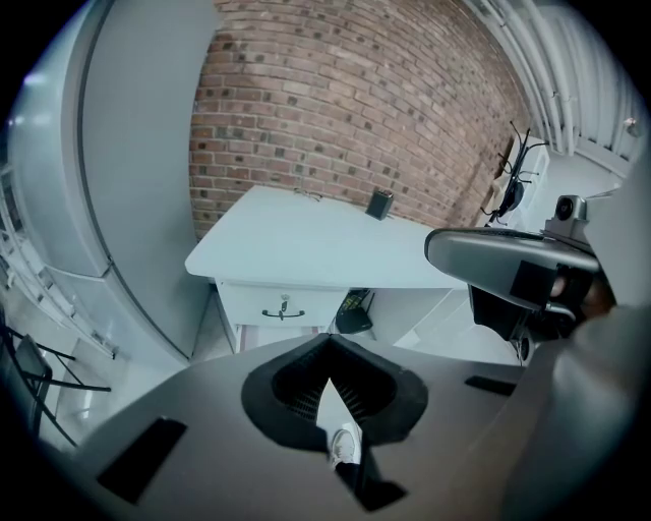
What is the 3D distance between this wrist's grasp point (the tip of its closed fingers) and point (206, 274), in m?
0.236

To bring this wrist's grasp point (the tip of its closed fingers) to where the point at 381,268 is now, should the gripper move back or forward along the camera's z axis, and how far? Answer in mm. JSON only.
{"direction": "forward", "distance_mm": 257}

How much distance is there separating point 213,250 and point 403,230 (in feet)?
2.474

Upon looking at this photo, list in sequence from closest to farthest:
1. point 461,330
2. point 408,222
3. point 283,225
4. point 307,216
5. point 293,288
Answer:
point 293,288 < point 283,225 < point 307,216 < point 408,222 < point 461,330

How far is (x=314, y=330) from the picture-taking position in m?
0.583

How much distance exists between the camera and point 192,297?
0.655 m

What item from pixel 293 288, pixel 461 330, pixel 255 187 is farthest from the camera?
pixel 461 330

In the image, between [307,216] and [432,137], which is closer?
[307,216]

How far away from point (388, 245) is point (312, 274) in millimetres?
320

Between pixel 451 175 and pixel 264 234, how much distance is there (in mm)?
1239

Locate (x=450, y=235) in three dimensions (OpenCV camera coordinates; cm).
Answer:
(6.9, -1.3, 7.3)

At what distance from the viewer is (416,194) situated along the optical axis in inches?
34.64

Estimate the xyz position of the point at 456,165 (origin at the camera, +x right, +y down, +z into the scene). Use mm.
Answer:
(888, -650, 779)

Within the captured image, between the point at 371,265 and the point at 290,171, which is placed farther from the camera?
the point at 290,171

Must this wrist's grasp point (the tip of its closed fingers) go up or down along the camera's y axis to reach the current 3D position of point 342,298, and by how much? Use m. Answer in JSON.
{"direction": "down", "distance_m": 0.057}

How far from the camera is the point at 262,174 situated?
64.2cm

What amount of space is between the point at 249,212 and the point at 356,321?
3.194ft

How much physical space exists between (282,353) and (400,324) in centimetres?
94.4

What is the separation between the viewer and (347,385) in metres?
0.084

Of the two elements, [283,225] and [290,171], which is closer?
[283,225]

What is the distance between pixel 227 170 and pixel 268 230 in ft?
1.711

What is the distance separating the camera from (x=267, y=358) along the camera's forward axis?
0.232ft

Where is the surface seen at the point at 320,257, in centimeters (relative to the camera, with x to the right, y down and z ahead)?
(-1.5, -0.2, 33.2)

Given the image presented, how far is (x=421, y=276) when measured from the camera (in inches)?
15.49

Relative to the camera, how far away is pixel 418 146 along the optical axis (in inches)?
26.82

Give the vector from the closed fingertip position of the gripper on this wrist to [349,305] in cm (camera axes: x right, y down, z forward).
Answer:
(15.5, 30.3, 102.3)

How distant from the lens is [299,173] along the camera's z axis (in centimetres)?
67.9
